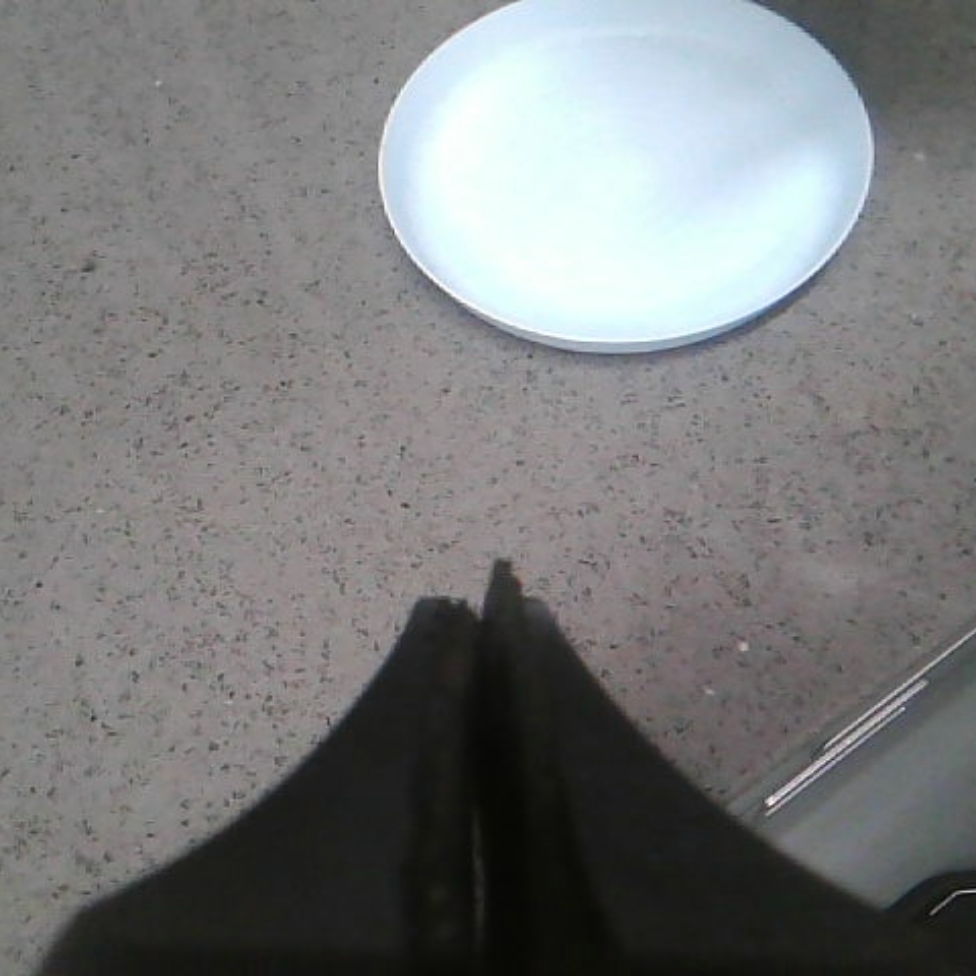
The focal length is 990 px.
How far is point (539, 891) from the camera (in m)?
0.076
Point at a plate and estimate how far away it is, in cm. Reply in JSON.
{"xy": [617, 173], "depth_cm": 38.8}
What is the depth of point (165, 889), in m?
0.063
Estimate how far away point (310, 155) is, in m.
0.415
